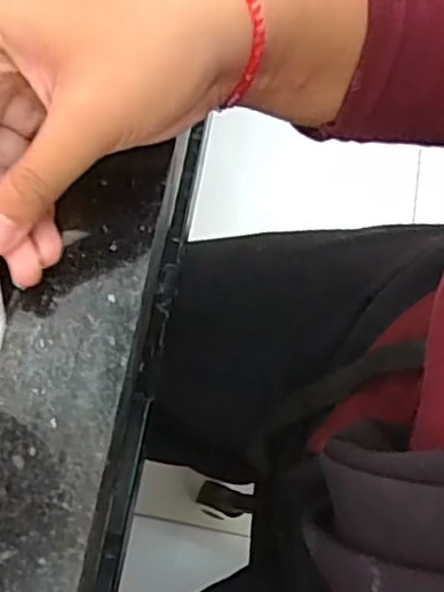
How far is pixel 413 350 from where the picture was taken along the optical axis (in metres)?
0.369

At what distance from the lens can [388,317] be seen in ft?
1.466

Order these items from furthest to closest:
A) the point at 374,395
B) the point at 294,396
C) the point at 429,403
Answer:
the point at 294,396 > the point at 374,395 > the point at 429,403

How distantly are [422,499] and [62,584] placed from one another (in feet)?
0.385

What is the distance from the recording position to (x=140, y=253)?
10.20 inches

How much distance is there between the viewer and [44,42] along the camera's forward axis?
22.1 centimetres

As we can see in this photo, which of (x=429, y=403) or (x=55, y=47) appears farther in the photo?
(x=429, y=403)

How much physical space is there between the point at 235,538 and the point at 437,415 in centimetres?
75.8

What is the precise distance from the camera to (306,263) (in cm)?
51.3

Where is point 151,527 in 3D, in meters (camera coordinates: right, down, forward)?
(-0.099, 0.326, 0.918)

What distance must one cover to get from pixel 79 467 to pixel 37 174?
0.099 meters

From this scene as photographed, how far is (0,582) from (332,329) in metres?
0.309

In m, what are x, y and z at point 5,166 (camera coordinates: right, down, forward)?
(-0.080, -0.046, 0.249)

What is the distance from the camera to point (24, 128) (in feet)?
0.816

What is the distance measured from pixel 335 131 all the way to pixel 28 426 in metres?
0.181

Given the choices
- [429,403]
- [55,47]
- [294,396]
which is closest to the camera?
[55,47]

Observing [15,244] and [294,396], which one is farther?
[294,396]

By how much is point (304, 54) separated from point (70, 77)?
9.5 cm

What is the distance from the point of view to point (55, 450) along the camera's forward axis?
22.7 cm

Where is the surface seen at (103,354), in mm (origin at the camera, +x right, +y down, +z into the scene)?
(-43, 22, 242)

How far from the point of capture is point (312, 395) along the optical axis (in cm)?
44.9

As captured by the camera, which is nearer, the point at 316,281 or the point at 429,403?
the point at 429,403

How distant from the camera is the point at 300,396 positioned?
46.5 centimetres
